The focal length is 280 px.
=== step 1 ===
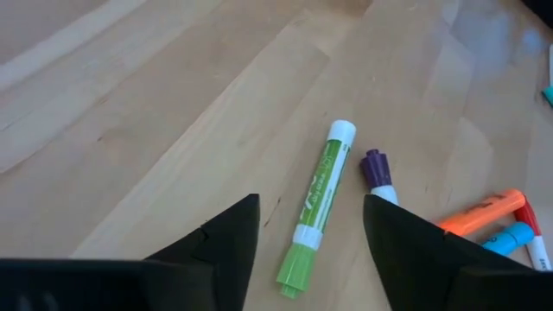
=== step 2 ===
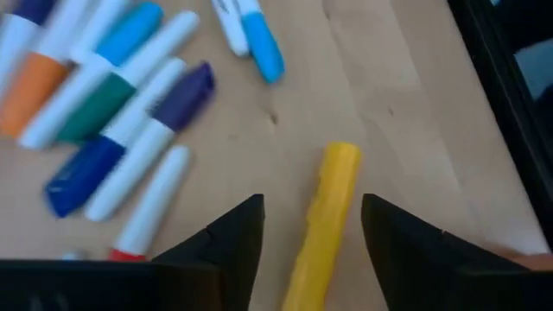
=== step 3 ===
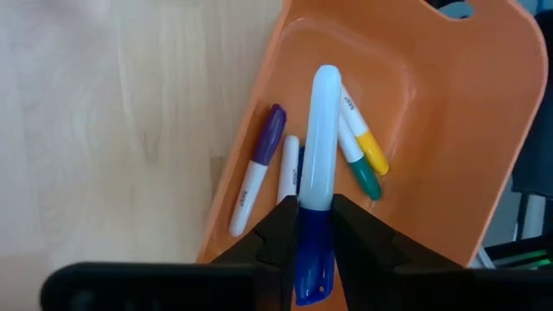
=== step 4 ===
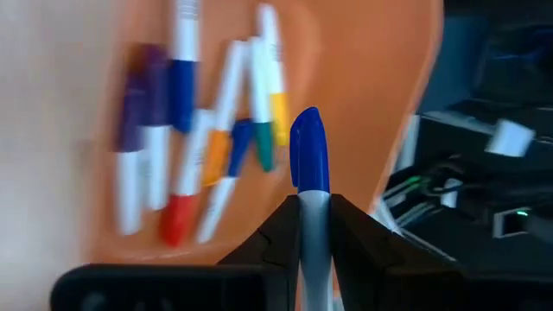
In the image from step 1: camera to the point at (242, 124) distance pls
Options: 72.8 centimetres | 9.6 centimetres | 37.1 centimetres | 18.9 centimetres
18.9 centimetres
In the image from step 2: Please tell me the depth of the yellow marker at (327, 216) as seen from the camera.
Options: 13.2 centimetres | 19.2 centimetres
13.2 centimetres
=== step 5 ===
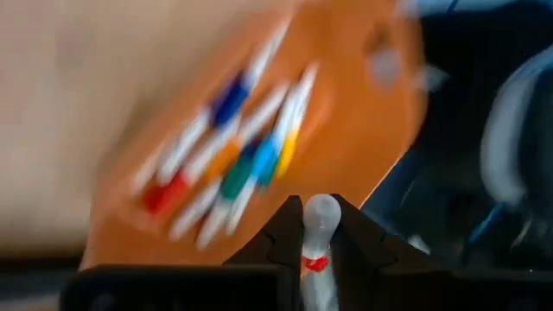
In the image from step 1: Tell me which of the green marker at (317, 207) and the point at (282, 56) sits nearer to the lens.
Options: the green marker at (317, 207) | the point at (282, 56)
the green marker at (317, 207)
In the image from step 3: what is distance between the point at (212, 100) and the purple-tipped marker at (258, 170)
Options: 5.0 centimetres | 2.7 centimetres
5.0 centimetres
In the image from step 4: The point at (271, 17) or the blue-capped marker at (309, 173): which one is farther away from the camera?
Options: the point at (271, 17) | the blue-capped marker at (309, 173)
the point at (271, 17)
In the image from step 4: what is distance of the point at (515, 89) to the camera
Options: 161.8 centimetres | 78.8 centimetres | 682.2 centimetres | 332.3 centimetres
78.8 centimetres
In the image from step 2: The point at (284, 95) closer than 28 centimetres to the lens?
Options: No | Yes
Yes
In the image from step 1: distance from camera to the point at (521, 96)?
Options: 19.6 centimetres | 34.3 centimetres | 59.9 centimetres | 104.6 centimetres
34.3 centimetres
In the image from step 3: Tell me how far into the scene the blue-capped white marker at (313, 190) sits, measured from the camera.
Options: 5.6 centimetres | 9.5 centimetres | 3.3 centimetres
9.5 centimetres
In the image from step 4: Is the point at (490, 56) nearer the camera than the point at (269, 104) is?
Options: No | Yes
No
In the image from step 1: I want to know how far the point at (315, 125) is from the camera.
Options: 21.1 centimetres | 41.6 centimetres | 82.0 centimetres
21.1 centimetres
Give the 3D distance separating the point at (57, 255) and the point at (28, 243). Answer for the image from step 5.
1.8 centimetres.
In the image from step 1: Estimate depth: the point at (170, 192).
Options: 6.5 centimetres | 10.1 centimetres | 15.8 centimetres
15.8 centimetres
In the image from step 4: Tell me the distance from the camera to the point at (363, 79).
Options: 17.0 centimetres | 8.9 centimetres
17.0 centimetres
